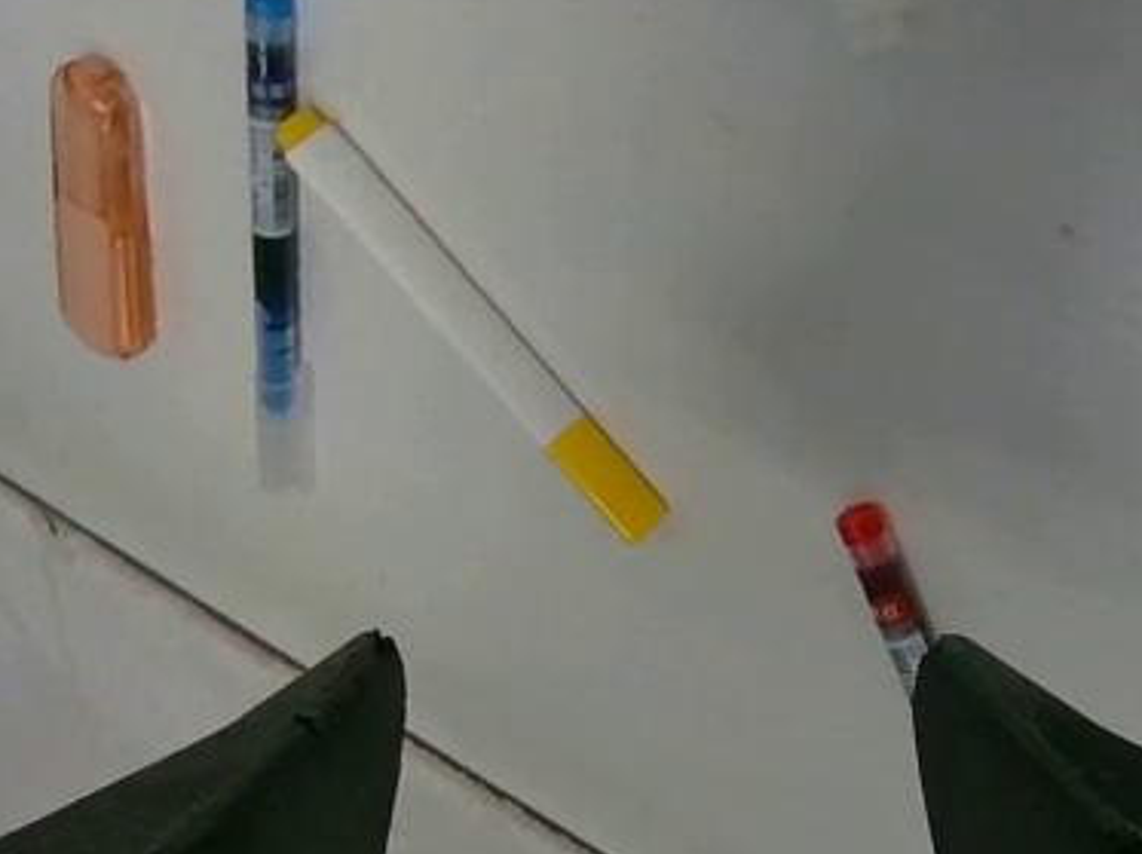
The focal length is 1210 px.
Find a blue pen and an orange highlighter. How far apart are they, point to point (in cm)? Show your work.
Blue pen: pixel (267, 1), depth: about 25.3 cm
Orange highlighter: pixel (96, 114), depth: about 29.5 cm
Gap across the image: about 5.8 cm
Depth gap = 29.5 - 25.3 = 4.2 cm
Straight-line distance = sqrt(gap across the image^2 + depth gap^2) = sqrt(5.8^2 + 4.2^2) = 7.2 cm
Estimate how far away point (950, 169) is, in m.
0.20
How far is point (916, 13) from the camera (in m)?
0.19
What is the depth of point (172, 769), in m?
0.10
